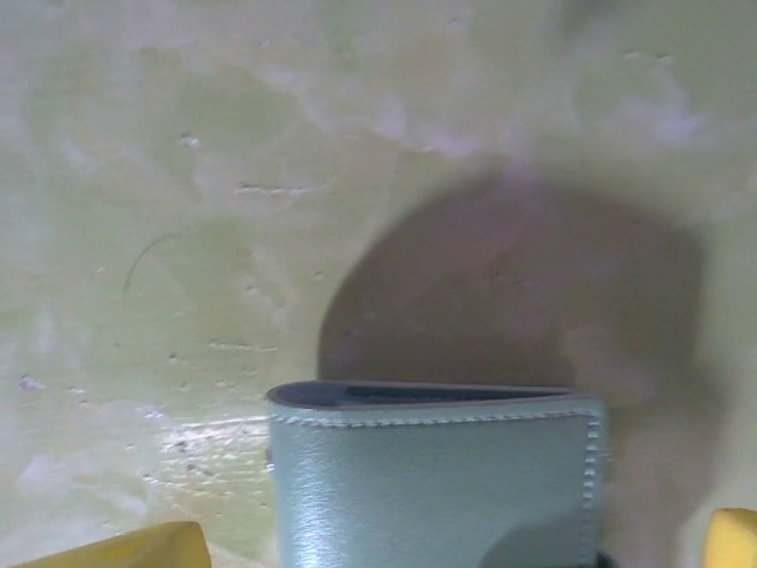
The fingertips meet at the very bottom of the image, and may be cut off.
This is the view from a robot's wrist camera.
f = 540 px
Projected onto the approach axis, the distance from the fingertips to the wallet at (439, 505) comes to 2 centimetres.
